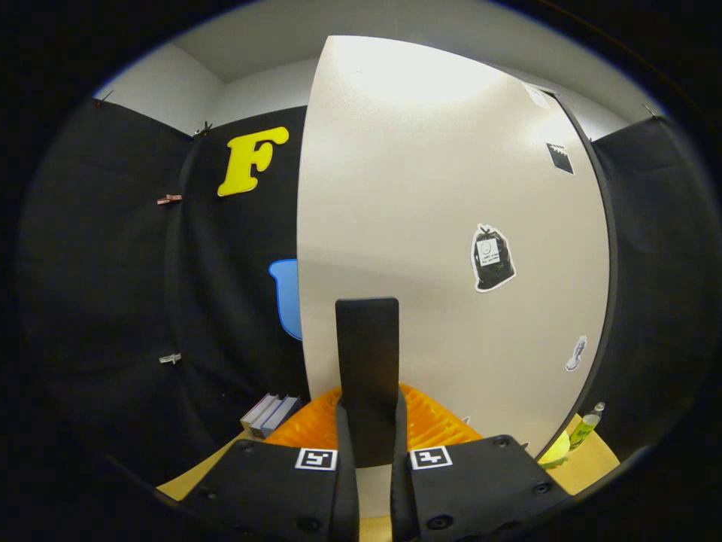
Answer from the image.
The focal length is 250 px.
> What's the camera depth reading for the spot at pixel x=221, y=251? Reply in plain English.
I'd say 77.4 cm.
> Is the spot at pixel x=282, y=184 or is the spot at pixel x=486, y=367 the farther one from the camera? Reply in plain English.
It would be the spot at pixel x=282, y=184.
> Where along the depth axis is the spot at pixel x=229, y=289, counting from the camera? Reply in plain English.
Somewhere near 76.1 cm.
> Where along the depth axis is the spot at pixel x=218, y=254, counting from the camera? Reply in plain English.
Close to 77.1 cm.
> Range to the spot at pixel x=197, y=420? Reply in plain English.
Close to 69.3 cm.
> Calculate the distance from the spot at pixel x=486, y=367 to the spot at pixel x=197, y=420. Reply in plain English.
About 117.0 cm.
